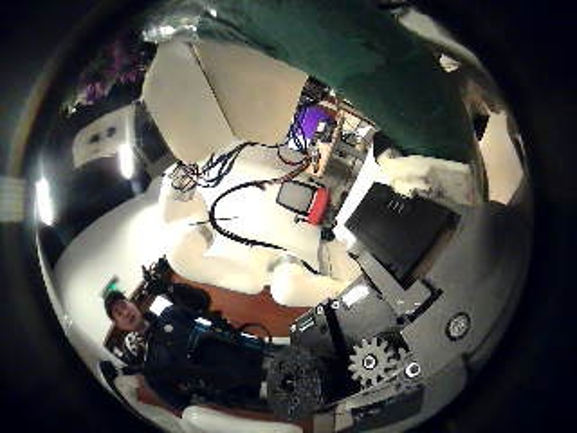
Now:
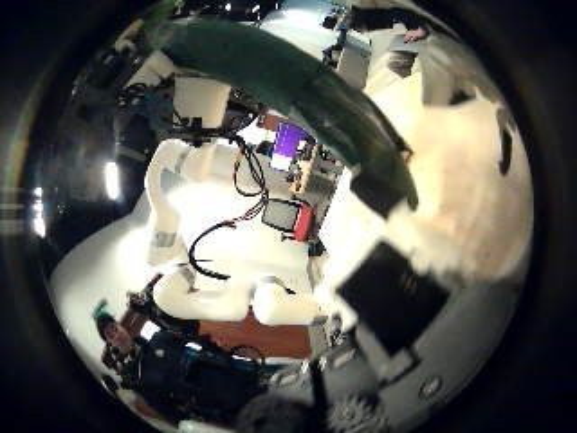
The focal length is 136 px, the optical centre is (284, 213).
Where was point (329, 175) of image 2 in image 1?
[347, 159]
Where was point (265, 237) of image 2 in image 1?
[280, 217]
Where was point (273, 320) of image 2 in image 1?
[291, 299]
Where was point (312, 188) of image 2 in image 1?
[330, 171]
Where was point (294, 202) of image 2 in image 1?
[310, 185]
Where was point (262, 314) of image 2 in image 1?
[280, 293]
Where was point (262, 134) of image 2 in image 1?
hidden
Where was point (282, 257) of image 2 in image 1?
[295, 239]
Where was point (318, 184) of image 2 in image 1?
[335, 168]
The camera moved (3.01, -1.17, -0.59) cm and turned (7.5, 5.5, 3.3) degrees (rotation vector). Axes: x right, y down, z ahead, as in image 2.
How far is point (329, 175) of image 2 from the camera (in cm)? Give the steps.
Match in image 1: (347, 159)
Lens distortion: too large to triangulate
Depth ≈ 245.9 cm
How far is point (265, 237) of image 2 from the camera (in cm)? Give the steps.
Match in image 1: (280, 217)
Lens distortion: small
With the camera's turn undone = (280, 217) rotated by (-7.5, -5.5, -3.3) degrees = (267, 236)
Parallax in x = 267 - 265 = 2 px, too small to triangulate
Depth ≈ 239.7 cm
